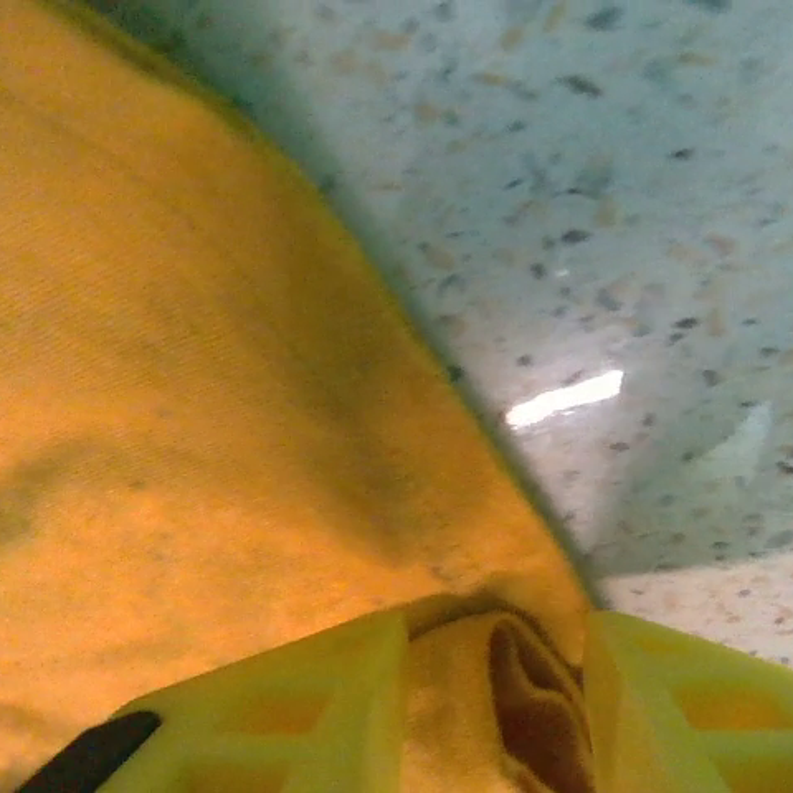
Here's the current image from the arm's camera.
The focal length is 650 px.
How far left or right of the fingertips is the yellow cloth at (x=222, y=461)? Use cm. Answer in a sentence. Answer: With respect to the gripper tips, the lateral displacement of the yellow cloth at (x=222, y=461) is 3.9 cm to the left.
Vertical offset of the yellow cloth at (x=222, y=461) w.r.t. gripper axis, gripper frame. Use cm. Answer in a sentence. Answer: From the hand camera's perspective, the yellow cloth at (x=222, y=461) is offset from the gripper centerline by 2.5 cm up.
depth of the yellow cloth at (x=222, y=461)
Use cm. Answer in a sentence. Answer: The distance from the camera to the yellow cloth at (x=222, y=461) is 9.1 cm.
